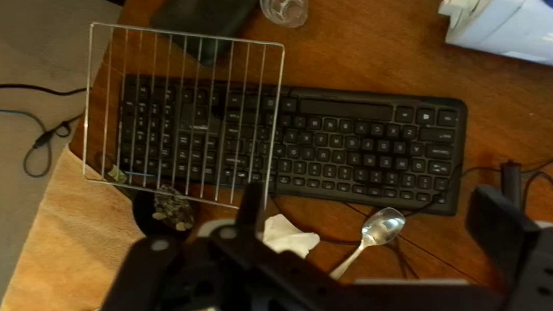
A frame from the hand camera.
Prompt: Say whether the spot at [128, 277] sits closer to the lens than the computer keyboard at [363, 145] does.
Response: Yes

Prompt: Between the spot at [264, 156] and the computer keyboard at [363, 145], how far is it in inches? Number only.
Response: 5.0

Prompt: Which has the lower depth value, the spot at [7, 222] or the spot at [298, 55]?
Response: spot at [298, 55]

Prompt: Check which of the spot at [264, 156] and the spot at [3, 72] is farther from the camera.
Response: spot at [3, 72]

Prompt: Camera distance of the spot at [162, 62] in inches? Number only.
Response: 20.7

Prompt: What's the length of the vector from the spot at [3, 72] to the spot at [162, 62] in inches? Number only.
Response: 55.0

Prompt: What's the distance from my viewpoint to the spot at [363, 185] in inches? Number only.
Response: 17.8

Prompt: How distant is the spot at [7, 222] from the spot at [363, 185] in inches? Number only.
Response: 67.5

